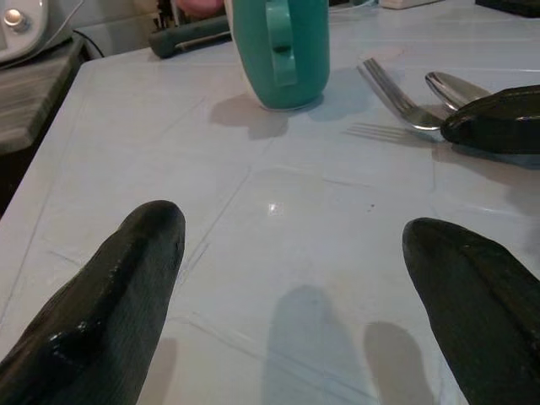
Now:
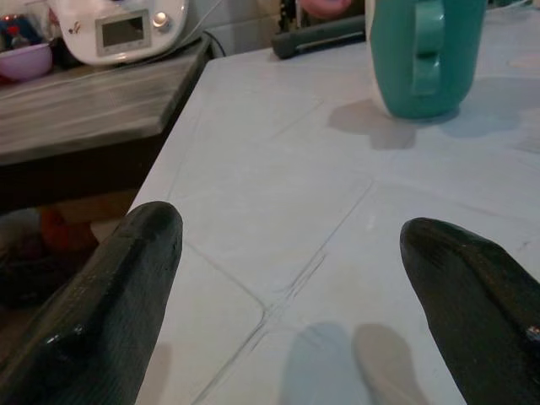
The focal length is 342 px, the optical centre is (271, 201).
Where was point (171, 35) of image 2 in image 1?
[32, 35]
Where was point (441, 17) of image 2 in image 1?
[287, 15]
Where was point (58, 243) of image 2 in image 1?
out of view
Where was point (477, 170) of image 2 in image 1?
[337, 148]
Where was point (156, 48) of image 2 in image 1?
[14, 51]
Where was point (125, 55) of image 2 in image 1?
out of view
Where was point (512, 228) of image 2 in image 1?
[363, 194]
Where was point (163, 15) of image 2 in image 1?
[16, 12]
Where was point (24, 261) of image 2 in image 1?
out of view
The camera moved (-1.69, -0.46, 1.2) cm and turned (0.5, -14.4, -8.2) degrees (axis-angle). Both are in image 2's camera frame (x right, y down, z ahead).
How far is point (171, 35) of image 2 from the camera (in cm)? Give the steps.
Match in image 1: (32, 35)
Lens distortion: small
With the camera's turn undone = (32, 35) rotated by (-0.5, 14.4, 8.2) degrees = (165, 35)
Disparity in x = 165 − 171 = -6 px, too small to triangulate
Depth by eye ≈ 66.1 cm
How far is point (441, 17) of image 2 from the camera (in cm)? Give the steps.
Match in image 1: (287, 15)
Lens distortion: small
With the camera's turn undone = (287, 15) rotated by (-0.5, 14.4, 8.2) degrees = (404, 19)
Disparity in x = 404 − 441 = -37 px
Pixels from centre = 404 − 271 = 133 px
Depth = (focal length × move right − pixels from centre × move ahead) ÷ disparity = (342 × (-1.69) − 133 × 1.2) ÷ (-37) = (-577.98 − 159.6) ÷ (-37) = -737.58 ÷ (-37) = 19.9 cm
